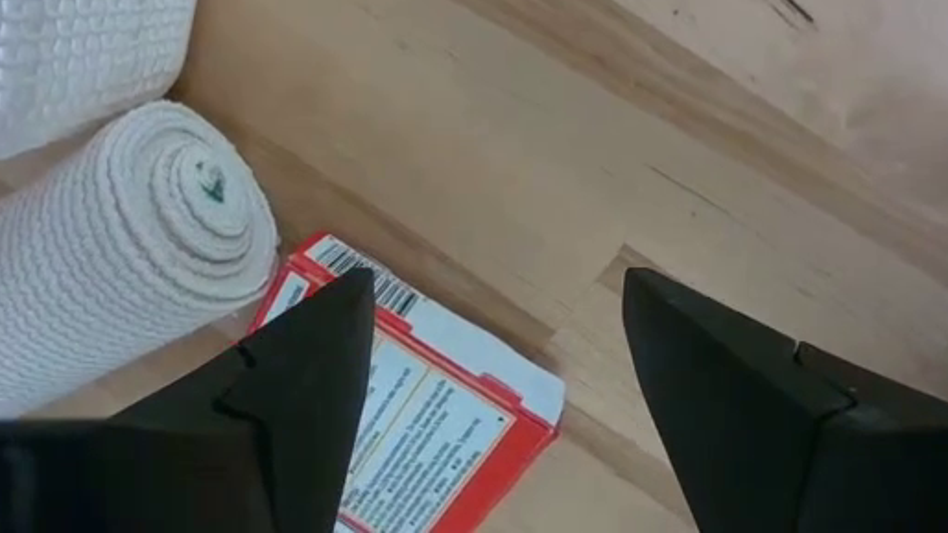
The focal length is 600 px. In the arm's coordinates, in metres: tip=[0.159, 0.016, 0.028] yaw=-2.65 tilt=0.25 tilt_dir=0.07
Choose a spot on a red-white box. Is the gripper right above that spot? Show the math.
Red-white box: pixel (414, 423)
Where the gripper would land: (538, 230)
Error right in the picture ≈ -0.026 m
Error up in the picture ≈ -0.044 m
Picture right, in the arm's axes = (cos(yaw), sin(yaw)) = (cos(-2.65), sin(-2.65)) = (-0.882, -0.472)
Picture up, in the arm's axes = (-sin(yaw), cos(yaw)) = (0.472, -0.882)
Move = error right × picture right + error up × picture up = -0.026 × (-0.882, -0.472) + (-0.044) × (0.472, -0.882) = (0.002, 0.051) m
New position = tip + move = (0.159, 0.016) + (0.002, 0.051) = (0.161, 0.067) m
Length of the move = √(0.002² + 0.051²) = 0.051 m
Lined up (within 0.02 m)? 0.051 ≥ 0.02, so no
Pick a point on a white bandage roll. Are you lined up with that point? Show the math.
White bandage roll: pixel (72, 266)
Where the gripper would land: (538, 230)
Error right in the picture ≈ -0.090 m
Error up in the picture ≈ 0.001 m
Picture right, in the arm's axes = (cos(yaw), sin(yaw)) = (cos(-2.65), sin(-2.65)) = (-0.882, -0.472)
Picture up, in the arm's axes = (-sin(yaw), cos(yaw)) = (0.472, -0.882)
Move = error right × picture right + error up × picture up = -0.090 × (-0.882, -0.472) + 0.001 × (0.472, -0.882) = (0.080, 0.042) m
New position = tip + move = (0.159, 0.016) + (0.080, 0.042) = (0.239, 0.058) m
Length of the move = √(0.080² + 0.042²) = 0.090 m
Lined up (within 0.02 m)? 0.090 ≥ 0.02, so no
